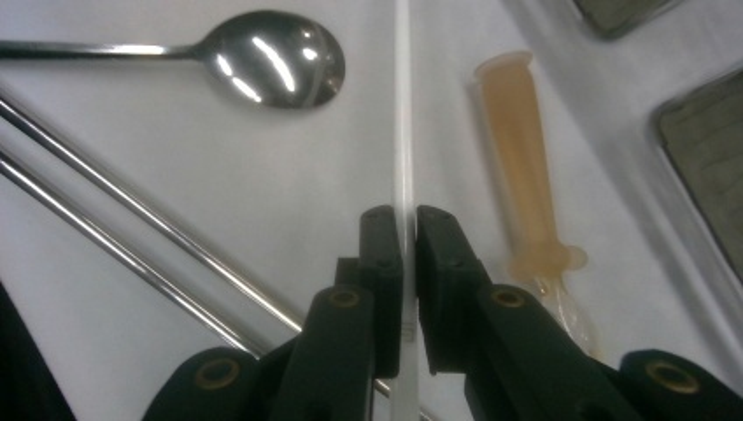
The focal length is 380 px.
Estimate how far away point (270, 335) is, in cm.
14.3
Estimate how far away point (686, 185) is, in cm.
14.5
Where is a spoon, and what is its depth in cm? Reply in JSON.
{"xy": [268, 51], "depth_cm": 14.0}
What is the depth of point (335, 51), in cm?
14.6
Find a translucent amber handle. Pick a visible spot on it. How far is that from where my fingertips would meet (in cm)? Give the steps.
Where the fingertips would meet: at (400, 239), depth ≈ 11.2 cm
Translucent amber handle: at (542, 258), depth ≈ 13.2 cm
Ahead = object depth - fingertip depth = 13.2 - 11.2 = 2.0 cm
Right of the fingertips ≈ 5.1 cm
Down from the fingertips ≈ 0.8 cm
Straight-line distance = √(ahead² + right² + down²) = √(2.0² + 5.1² + 0.8²) = 5.5 cm
